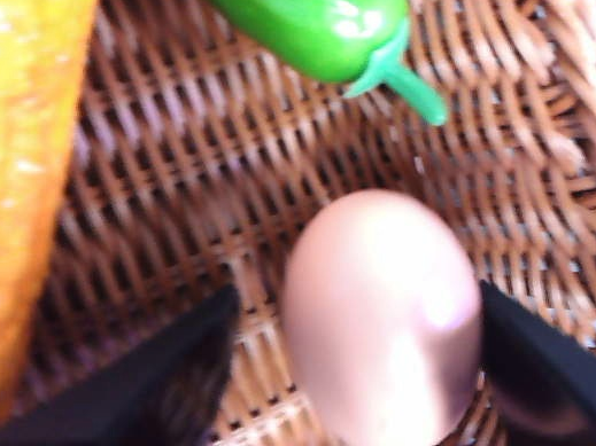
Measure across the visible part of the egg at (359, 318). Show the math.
Real size: about 4.1 cm
Edges: (281, 318), (480, 318)
Apparent size = 480 - 281 = 199 px
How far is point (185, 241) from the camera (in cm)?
12.8
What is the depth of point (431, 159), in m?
0.136
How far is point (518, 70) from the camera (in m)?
0.115
